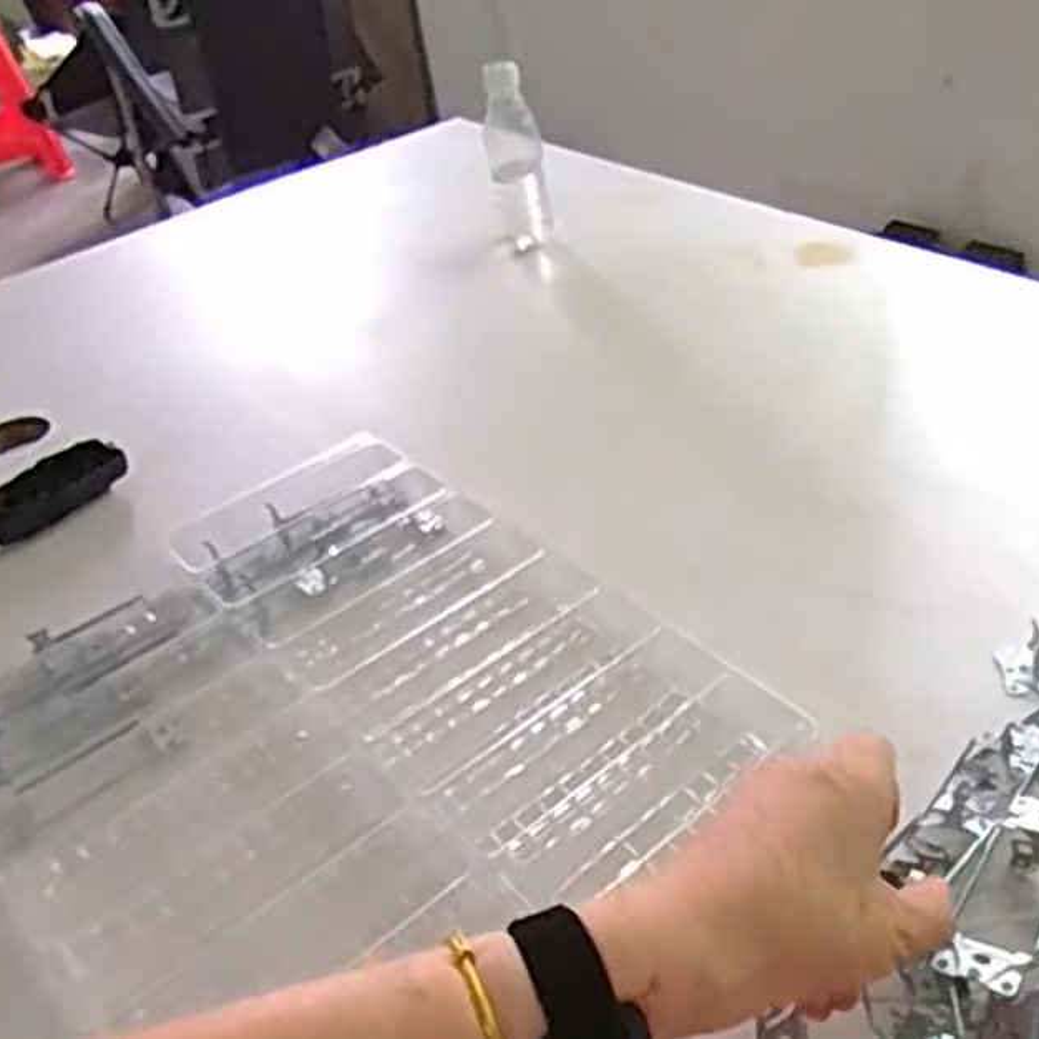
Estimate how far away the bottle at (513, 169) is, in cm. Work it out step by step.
Endpoints: (498, 61), (534, 251)
True size ≈ 18.9 cm
Size in the image = √((534 − 498)² + (251 − 61)²) = 193 px
Focal length ≈ 1120 px
Depth = focal length × true size / size in the image = 1120 × 18.9 / 193 = 109.7 cm
